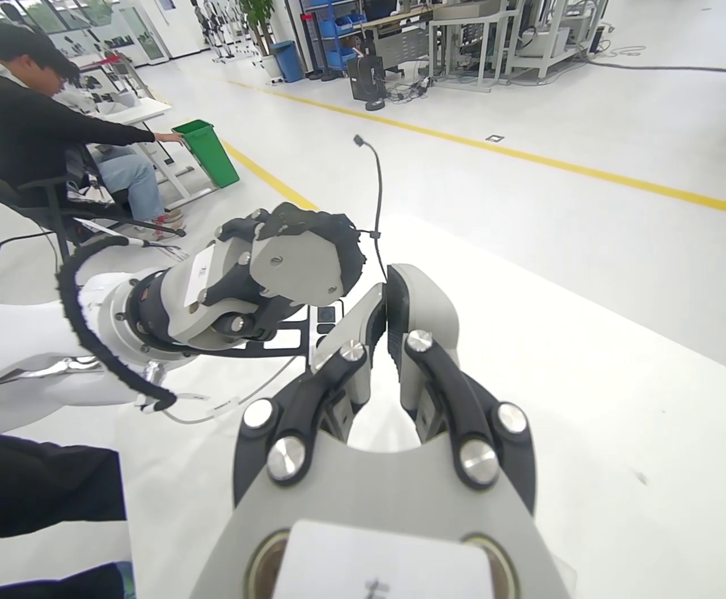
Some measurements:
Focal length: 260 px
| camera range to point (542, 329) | 14 inches |
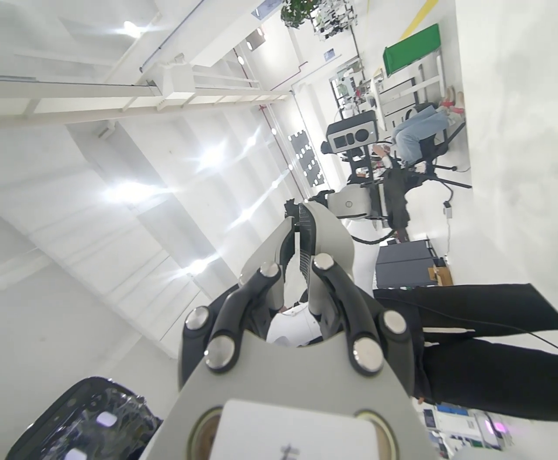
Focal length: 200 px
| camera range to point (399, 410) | 2 inches |
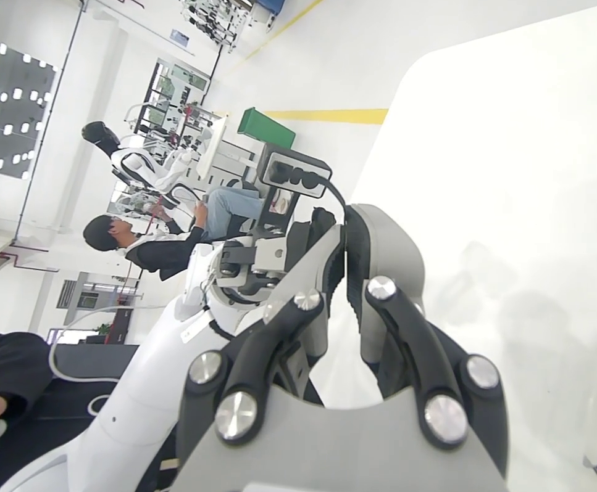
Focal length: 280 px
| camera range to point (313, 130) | 90 inches |
